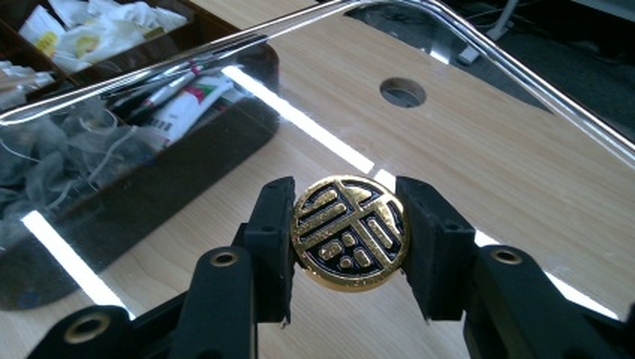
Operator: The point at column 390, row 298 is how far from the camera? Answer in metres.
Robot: The depth is 0.218 m.
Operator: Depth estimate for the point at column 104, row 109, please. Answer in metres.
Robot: About 0.229 m from the camera.
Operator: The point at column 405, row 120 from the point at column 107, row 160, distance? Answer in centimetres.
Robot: Best guess: 25.3 cm.
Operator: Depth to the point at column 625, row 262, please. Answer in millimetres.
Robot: The camera is 247 mm from the point at column 625, row 262.
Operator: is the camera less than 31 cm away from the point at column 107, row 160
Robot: Yes.
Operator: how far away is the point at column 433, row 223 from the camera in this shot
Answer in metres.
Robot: Roughly 0.074 m.
